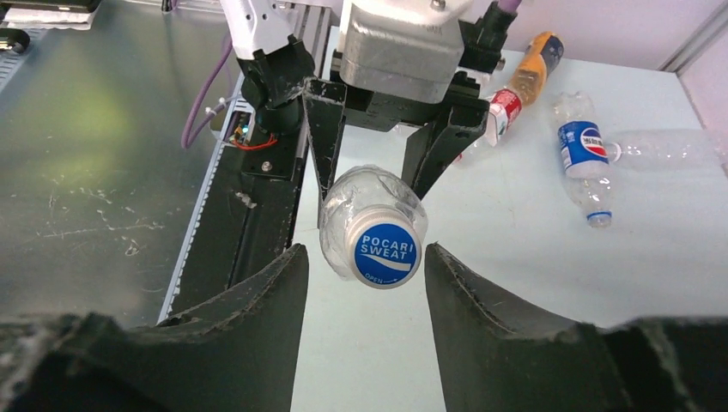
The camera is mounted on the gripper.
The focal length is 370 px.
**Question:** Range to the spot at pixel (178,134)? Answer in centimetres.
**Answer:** 54.5 cm

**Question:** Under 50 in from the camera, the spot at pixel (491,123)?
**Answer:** Yes

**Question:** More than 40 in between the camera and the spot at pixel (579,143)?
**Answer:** No

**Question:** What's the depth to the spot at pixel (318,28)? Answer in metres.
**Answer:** 0.697 m

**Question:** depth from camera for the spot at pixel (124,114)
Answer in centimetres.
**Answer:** 55.4 cm

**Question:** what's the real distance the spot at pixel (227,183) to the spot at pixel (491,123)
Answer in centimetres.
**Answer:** 40.1 cm

